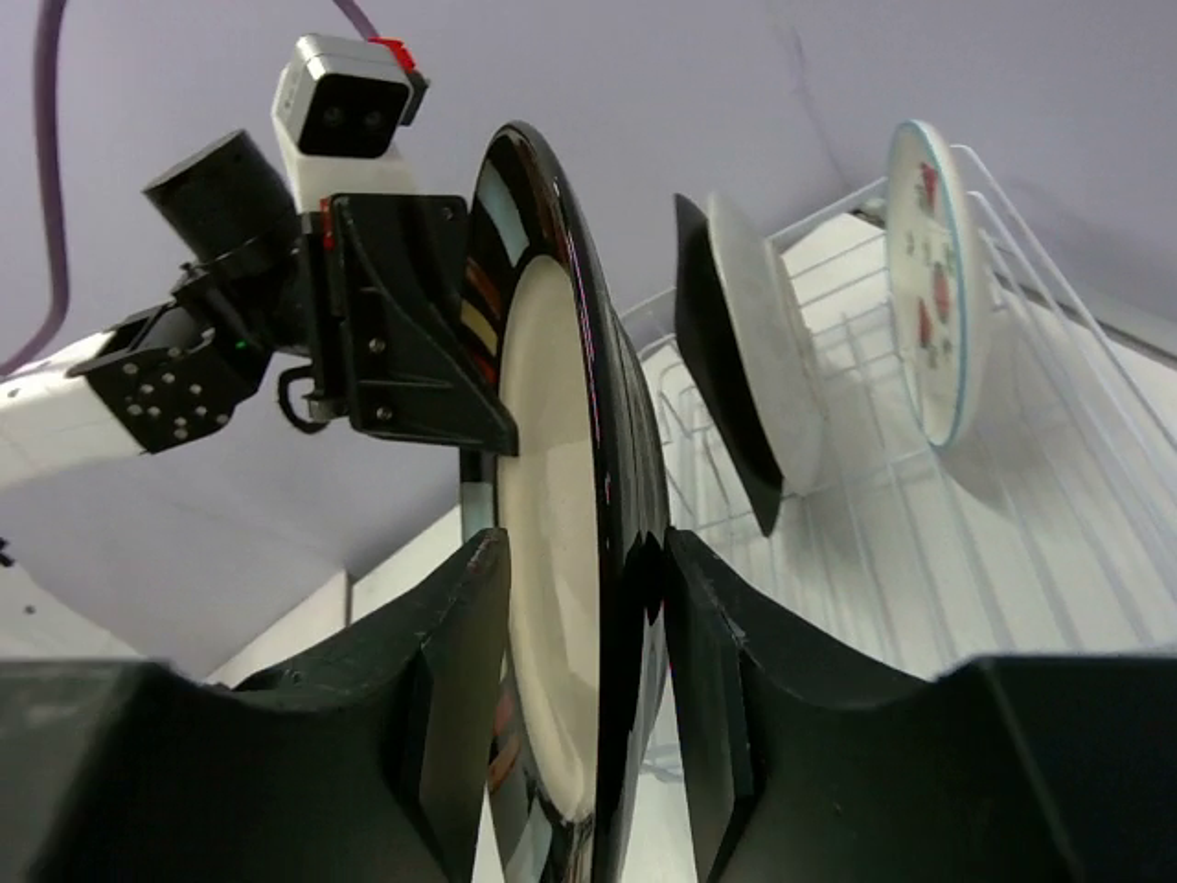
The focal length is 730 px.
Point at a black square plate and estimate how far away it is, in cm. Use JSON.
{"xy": [725, 368], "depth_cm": 41.5}
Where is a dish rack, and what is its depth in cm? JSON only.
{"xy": [1030, 497], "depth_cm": 44.2}
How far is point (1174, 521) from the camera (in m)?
0.388
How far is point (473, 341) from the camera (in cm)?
28.8
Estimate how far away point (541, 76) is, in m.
0.671
